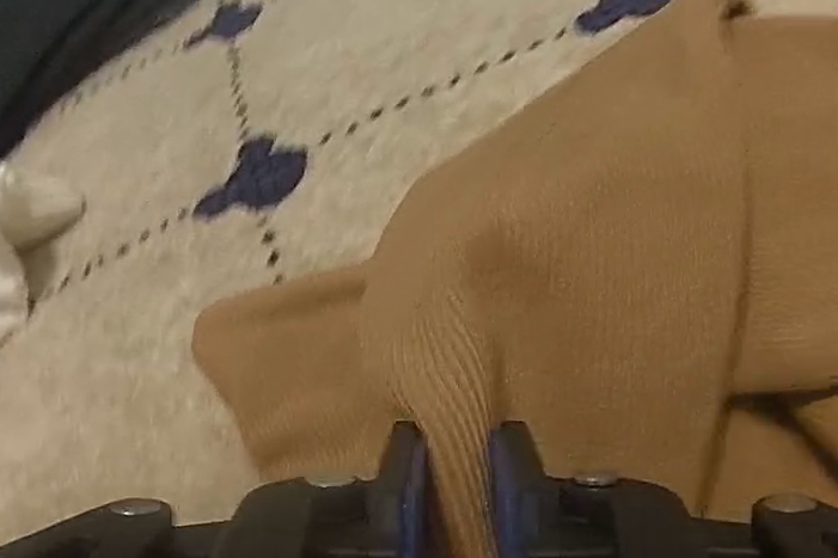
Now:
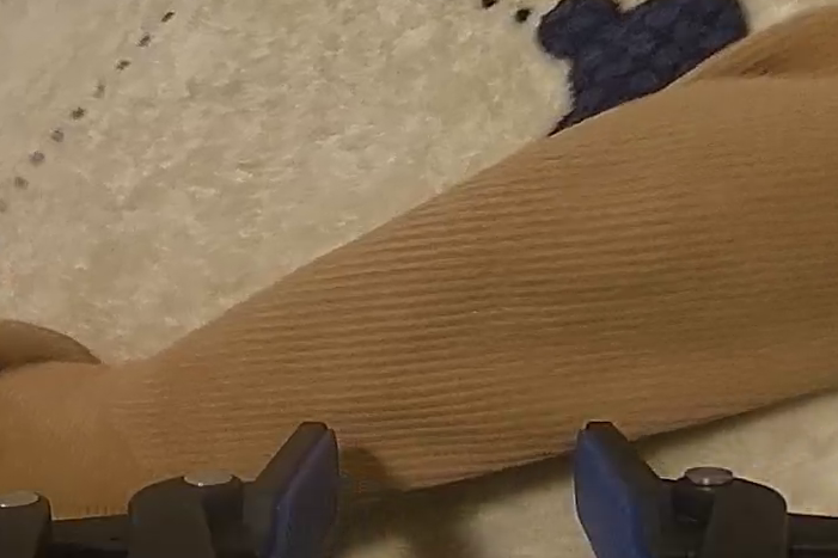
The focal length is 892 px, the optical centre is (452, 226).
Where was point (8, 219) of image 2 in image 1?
[331, 154]
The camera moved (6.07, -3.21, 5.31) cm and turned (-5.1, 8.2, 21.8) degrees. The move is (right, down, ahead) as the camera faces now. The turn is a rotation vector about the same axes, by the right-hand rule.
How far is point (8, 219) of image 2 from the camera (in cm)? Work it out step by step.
In image 1: (331, 154)
Lens distortion: too large to triangulate
Estimated depth ≈ 34.9 cm
